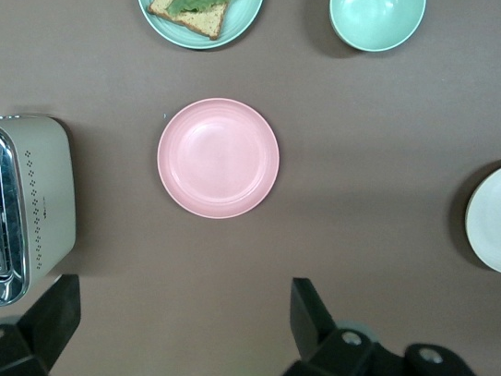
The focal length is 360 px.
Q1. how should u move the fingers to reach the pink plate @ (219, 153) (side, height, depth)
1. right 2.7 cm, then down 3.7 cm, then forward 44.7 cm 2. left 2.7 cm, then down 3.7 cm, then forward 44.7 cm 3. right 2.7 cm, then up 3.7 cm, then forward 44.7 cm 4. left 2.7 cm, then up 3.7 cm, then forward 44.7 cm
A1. 3

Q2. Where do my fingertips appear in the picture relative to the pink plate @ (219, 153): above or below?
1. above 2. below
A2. 2

